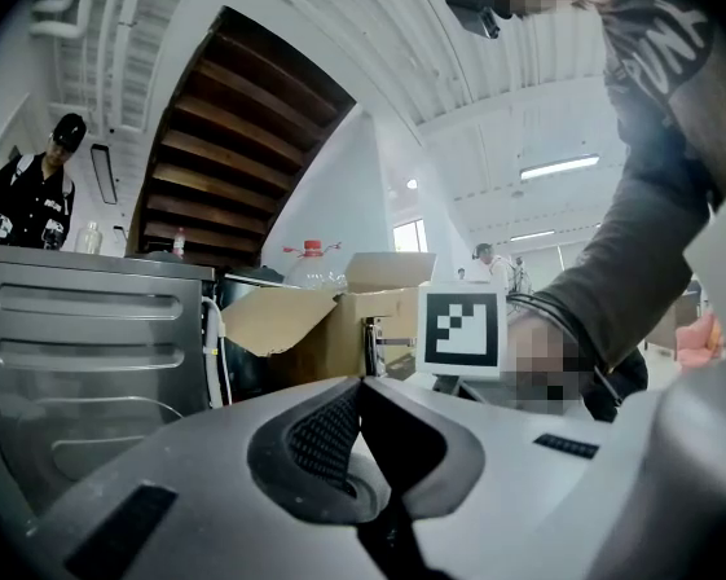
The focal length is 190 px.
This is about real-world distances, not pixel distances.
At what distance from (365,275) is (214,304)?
859mm

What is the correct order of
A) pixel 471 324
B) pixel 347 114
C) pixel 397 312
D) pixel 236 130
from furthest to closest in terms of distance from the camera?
pixel 347 114, pixel 236 130, pixel 397 312, pixel 471 324

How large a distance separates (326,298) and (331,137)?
188.3cm

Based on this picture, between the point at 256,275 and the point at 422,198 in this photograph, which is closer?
the point at 256,275

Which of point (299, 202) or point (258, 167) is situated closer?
point (258, 167)

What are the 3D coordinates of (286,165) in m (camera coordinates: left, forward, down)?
(0.700, 1.533, -1.150)

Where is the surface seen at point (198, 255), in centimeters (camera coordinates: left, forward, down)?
(175.5, 169.4, -35.7)

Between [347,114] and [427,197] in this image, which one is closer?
[347,114]

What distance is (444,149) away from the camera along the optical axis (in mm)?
1967

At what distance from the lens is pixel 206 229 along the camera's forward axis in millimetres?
1591

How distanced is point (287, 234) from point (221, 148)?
3.274 ft

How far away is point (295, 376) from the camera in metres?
0.638

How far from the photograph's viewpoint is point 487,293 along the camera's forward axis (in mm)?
134

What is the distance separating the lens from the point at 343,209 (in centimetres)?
145.9

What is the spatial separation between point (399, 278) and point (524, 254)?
6.266 m

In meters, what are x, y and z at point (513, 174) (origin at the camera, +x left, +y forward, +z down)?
(-2.263, 2.241, -1.717)

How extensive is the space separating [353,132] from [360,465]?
80.74 inches

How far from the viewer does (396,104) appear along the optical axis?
1250 millimetres

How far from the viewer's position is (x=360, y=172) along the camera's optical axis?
54.41 inches

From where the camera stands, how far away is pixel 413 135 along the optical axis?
1.547 meters

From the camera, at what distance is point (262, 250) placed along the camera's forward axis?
2157mm

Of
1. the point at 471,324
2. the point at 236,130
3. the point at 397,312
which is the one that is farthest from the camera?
the point at 236,130

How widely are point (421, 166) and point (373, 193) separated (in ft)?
3.526
